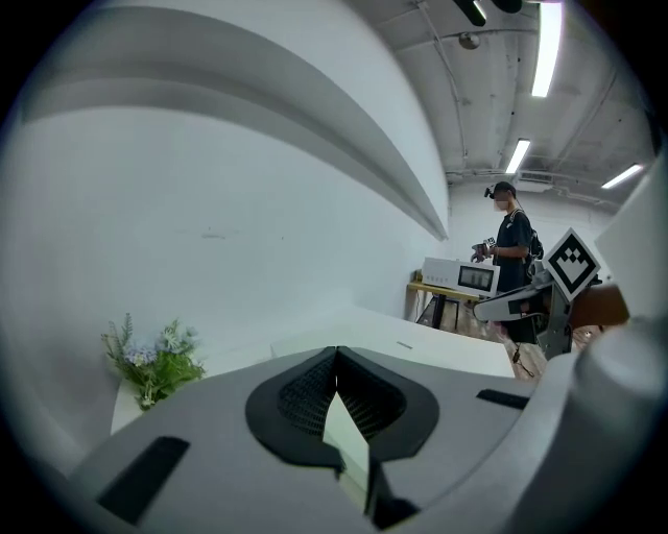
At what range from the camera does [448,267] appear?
3.809 feet

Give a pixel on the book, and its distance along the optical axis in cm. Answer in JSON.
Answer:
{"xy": [365, 331], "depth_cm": 47.6}

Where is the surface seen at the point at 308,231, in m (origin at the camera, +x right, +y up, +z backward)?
(-0.081, 0.115, -0.482)

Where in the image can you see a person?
(511, 249)

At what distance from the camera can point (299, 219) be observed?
451 millimetres

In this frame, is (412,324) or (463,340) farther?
(412,324)

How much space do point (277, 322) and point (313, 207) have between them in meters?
0.38

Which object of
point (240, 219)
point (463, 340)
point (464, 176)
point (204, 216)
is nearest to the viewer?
point (204, 216)

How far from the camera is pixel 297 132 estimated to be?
39.9 cm

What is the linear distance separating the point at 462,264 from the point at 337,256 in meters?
1.14

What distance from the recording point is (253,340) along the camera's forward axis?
37.5cm

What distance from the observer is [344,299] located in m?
0.67

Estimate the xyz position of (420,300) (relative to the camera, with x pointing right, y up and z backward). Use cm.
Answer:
(116.0, -45.1, -195.2)

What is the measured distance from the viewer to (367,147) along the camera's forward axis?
59.3 centimetres

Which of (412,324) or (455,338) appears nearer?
(455,338)

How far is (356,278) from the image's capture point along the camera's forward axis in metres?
0.71

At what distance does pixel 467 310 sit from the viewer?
2514 mm

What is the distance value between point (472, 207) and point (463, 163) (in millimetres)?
1565

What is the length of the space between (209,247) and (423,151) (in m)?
1.55
